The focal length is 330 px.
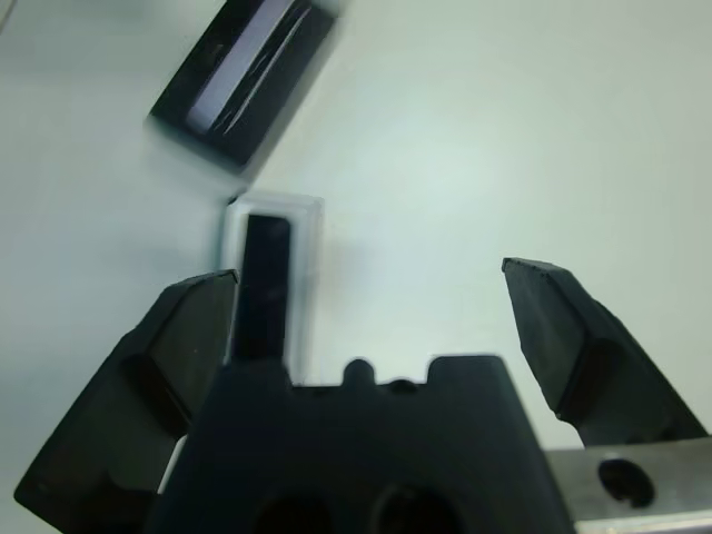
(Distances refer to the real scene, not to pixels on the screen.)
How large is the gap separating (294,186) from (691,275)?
1.179 ft

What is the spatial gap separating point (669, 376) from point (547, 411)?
0.432ft

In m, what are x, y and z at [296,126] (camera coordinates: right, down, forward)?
(-0.047, -0.104, 0.216)

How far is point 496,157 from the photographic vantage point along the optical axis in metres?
0.25

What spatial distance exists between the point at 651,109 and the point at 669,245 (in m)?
0.12

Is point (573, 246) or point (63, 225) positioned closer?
point (63, 225)

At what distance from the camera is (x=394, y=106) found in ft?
0.76

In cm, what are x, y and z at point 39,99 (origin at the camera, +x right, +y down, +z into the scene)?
(-18.9, -10.7, 18.1)

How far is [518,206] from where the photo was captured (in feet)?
0.84

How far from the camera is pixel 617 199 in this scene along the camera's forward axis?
0.911ft

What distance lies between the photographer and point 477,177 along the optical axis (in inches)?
9.73

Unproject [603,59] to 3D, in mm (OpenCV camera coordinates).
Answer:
(201, -193, 275)

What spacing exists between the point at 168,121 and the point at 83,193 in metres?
0.07

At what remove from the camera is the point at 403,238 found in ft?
0.76

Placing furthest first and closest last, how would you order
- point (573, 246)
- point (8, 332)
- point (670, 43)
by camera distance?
point (670, 43) > point (573, 246) > point (8, 332)

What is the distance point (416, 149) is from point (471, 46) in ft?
0.31

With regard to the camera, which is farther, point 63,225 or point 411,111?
point 411,111

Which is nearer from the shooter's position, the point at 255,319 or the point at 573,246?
the point at 255,319

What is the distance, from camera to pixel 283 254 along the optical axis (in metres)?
0.19

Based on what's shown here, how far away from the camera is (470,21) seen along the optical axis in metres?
0.25

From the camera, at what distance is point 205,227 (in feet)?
0.66

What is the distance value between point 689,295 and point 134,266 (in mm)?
443

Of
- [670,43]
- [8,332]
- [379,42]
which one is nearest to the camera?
[8,332]
